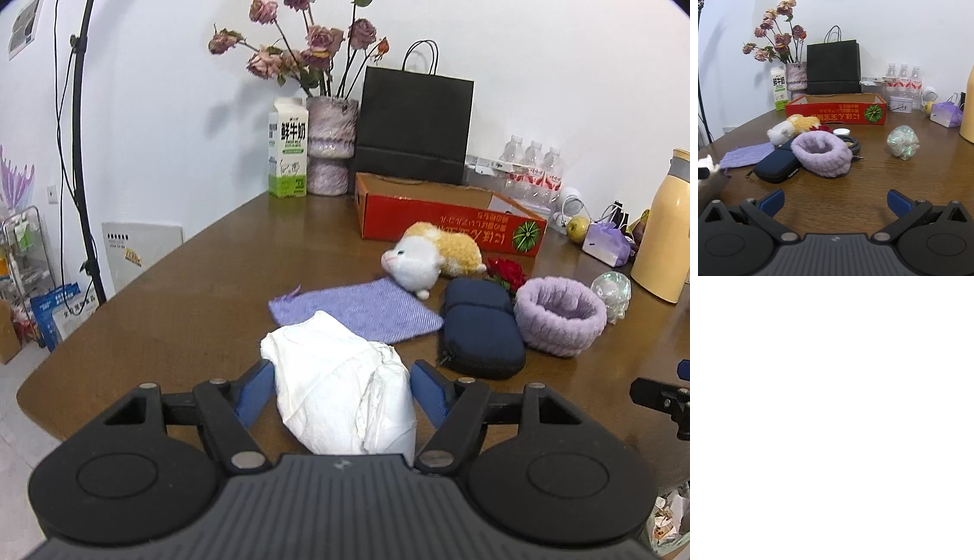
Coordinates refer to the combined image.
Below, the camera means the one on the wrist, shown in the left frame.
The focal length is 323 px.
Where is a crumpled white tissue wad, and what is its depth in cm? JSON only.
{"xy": [340, 388], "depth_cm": 13.6}
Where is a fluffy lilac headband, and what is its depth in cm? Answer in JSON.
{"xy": [560, 317], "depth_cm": 23.3}
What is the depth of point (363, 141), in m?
0.68
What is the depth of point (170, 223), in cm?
96.0
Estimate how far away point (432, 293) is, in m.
0.35
